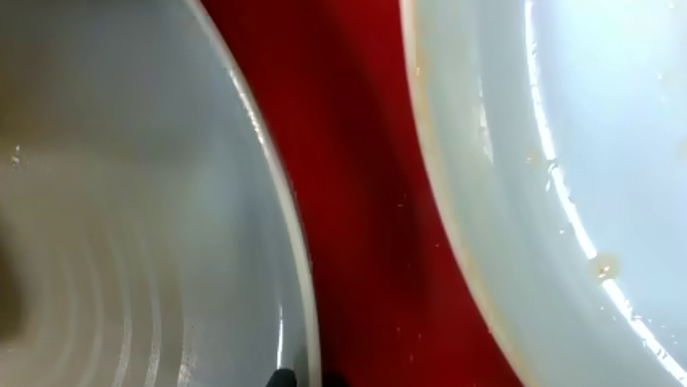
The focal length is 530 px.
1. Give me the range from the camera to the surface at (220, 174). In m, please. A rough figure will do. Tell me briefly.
The depth is 0.09 m.
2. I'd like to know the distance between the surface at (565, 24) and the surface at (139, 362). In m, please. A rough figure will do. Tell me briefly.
Around 0.10 m, point to point.
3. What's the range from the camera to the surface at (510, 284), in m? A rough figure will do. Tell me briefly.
Maybe 0.08 m.
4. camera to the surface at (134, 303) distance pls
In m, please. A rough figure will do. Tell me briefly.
It's roughly 0.10 m from the lens.
